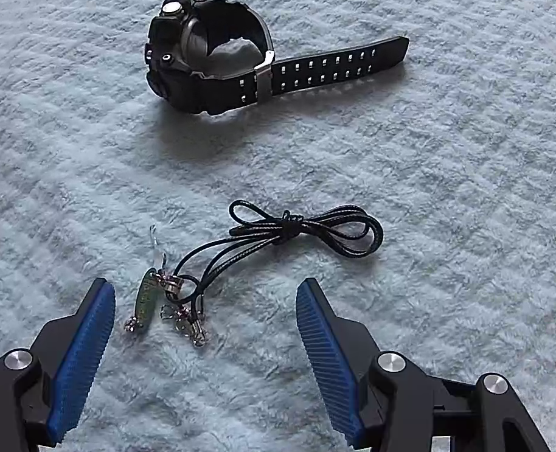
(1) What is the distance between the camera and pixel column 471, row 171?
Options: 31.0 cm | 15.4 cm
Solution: 15.4 cm
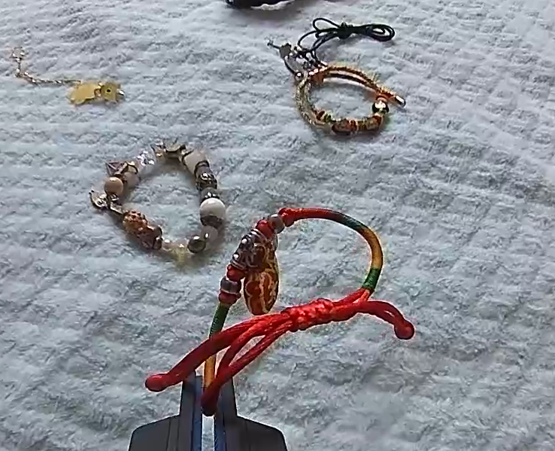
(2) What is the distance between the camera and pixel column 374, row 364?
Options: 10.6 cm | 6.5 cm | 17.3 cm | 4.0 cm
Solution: 17.3 cm
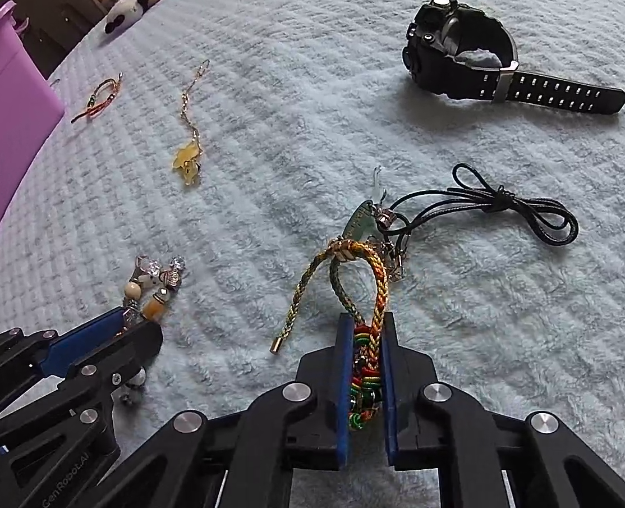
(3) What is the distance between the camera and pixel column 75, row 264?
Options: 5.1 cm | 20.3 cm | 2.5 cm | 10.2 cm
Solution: 20.3 cm
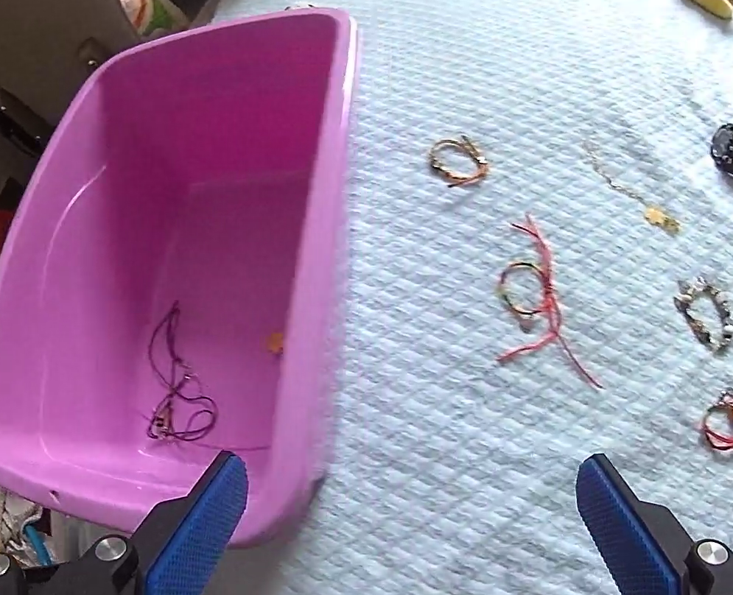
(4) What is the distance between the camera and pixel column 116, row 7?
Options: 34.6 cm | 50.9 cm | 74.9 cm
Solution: 50.9 cm
